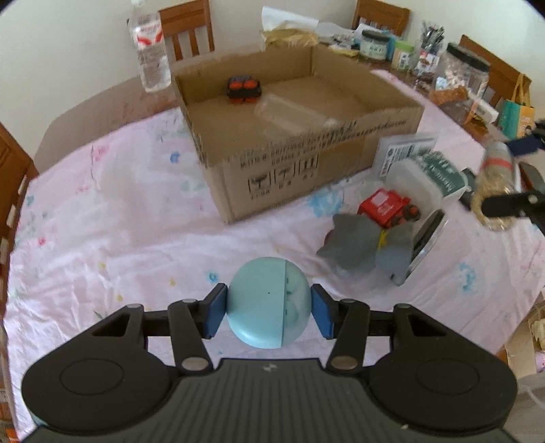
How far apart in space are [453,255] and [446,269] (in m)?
0.021

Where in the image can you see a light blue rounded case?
[269, 301]

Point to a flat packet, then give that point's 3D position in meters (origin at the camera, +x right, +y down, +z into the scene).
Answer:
(405,153), at (0.149, -0.082, 0.240)

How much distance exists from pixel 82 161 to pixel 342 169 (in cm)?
37.5

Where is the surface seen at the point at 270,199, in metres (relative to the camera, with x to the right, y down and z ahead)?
(0.001, -0.028, 0.234)

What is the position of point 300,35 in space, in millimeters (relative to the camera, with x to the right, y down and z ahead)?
(72, -441, 450)

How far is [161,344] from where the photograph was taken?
17.6cm

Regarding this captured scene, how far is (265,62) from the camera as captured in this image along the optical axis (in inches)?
13.71

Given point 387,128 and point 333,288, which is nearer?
point 333,288

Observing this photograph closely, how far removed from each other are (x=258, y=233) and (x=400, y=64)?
1.857 ft

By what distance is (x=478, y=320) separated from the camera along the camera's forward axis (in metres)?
0.169

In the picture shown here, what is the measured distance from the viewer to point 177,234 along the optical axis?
0.756 ft

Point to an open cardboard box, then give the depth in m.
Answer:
[307,164], 0.218 m

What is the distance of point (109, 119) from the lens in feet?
1.250

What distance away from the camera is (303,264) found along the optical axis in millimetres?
214

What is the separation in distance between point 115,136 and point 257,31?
116.6 cm

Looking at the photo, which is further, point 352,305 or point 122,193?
point 122,193

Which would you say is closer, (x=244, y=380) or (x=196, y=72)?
(x=244, y=380)

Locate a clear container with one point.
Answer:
(289, 112)

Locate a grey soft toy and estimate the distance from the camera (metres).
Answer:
[357,248], 0.181 metres

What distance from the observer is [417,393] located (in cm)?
4.3

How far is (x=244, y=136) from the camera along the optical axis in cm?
29.7
